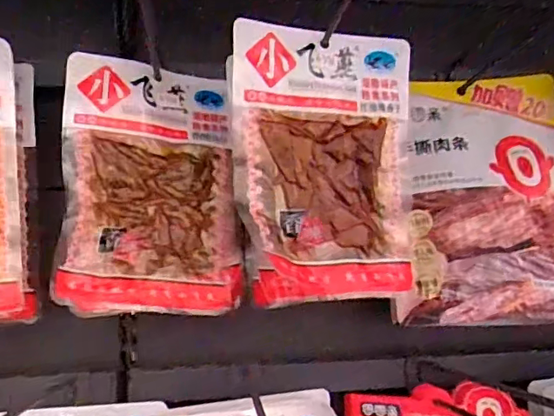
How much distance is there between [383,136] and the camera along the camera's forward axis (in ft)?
1.43

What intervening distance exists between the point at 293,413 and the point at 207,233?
0.17 m

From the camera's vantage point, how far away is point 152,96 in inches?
18.60

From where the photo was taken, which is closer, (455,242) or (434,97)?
(455,242)

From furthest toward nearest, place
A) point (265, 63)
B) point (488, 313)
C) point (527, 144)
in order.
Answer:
1. point (527, 144)
2. point (488, 313)
3. point (265, 63)

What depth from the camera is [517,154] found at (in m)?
0.50

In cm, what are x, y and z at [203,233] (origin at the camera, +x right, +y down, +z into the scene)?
(-6.4, 2.2, 46.5)

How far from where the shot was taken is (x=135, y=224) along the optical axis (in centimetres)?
44.8

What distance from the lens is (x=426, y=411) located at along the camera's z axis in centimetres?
50.0

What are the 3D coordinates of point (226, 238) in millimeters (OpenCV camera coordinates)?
(-45, 27, 473)

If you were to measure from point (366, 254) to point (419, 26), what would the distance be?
26.2 centimetres

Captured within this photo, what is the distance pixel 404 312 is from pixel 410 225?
0.256 feet

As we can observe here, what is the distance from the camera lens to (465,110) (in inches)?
20.80

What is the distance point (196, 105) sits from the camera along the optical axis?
1.611 ft

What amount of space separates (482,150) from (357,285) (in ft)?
0.67

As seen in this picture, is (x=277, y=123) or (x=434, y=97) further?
(x=434, y=97)

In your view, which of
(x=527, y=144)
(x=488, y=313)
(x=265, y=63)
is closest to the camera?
(x=265, y=63)

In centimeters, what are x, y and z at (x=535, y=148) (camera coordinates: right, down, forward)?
(24.9, -5.7, 51.4)

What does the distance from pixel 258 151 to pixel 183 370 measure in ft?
0.80

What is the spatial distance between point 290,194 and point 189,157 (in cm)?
11.6

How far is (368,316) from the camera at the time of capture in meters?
0.51

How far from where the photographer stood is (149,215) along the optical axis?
451mm

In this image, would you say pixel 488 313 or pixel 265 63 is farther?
pixel 488 313
